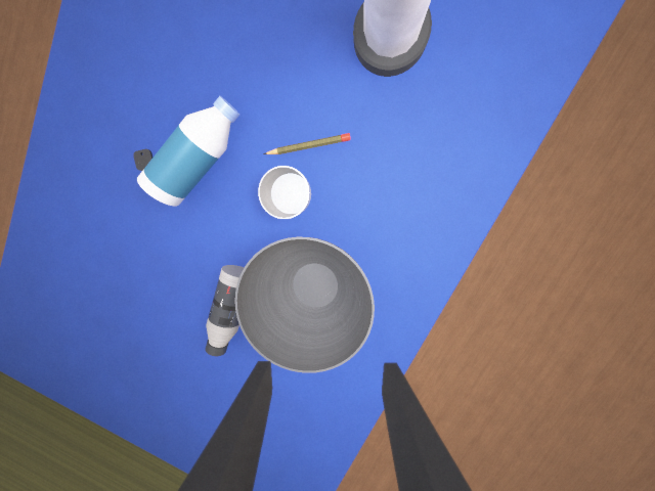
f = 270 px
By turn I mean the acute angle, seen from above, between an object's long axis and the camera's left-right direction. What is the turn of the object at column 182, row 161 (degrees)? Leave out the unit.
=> 45
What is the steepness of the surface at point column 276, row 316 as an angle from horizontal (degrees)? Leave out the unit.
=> 58
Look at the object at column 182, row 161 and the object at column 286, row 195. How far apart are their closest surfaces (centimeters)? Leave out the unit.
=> 6.6
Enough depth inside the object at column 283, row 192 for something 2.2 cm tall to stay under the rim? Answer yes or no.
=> yes
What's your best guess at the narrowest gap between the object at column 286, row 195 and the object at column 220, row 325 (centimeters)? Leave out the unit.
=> 9.2
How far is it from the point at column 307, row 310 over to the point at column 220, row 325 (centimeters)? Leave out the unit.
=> 12.0
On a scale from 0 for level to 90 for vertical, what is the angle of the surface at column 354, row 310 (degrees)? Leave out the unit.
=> 59
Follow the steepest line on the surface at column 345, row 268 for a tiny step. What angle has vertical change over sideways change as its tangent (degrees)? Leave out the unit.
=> 57
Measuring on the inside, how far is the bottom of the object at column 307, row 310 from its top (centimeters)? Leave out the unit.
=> 8.5
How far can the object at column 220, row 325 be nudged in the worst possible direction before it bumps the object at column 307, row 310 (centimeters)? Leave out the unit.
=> 2.4
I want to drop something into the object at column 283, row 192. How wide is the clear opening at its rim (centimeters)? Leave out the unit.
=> 6.2
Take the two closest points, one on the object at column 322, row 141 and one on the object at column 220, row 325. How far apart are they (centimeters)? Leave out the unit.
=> 16.2
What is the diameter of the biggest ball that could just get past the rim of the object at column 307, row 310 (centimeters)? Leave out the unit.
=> 15.5
